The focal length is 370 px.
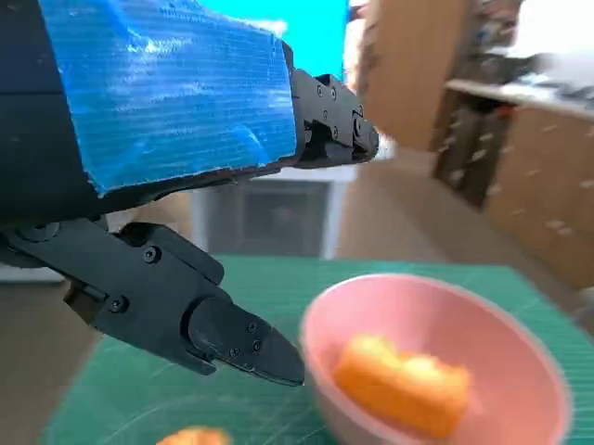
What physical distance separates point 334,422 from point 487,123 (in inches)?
108.57

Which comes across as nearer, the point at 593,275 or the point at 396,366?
the point at 396,366

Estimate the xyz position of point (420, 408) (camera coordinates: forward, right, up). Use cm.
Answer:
(29.0, 10.0, -14.8)

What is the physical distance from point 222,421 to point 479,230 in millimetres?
2309

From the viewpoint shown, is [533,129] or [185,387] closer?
[185,387]

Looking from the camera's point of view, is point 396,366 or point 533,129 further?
point 533,129

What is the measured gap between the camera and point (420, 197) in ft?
8.975

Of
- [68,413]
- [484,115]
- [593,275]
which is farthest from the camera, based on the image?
[484,115]

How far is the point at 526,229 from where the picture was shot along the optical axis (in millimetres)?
2019

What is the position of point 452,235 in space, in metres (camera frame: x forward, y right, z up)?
(2.187, 0.944, -0.062)

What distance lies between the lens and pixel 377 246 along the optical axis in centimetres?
199.3

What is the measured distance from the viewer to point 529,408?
0.902 ft

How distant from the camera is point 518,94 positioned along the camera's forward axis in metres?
2.199

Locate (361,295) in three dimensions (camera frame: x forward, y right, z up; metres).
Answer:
(0.365, 0.066, -0.071)

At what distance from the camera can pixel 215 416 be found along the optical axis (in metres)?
0.315

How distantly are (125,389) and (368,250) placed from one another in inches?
66.71

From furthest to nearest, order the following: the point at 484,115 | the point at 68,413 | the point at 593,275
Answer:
the point at 484,115 → the point at 593,275 → the point at 68,413

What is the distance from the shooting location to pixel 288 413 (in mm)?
326

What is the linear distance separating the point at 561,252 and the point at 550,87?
119.9 centimetres

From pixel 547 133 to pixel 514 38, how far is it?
134.7 cm

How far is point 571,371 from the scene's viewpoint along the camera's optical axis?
402 mm

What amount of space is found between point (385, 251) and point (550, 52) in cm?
187.7

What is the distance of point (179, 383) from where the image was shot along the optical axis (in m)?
0.343
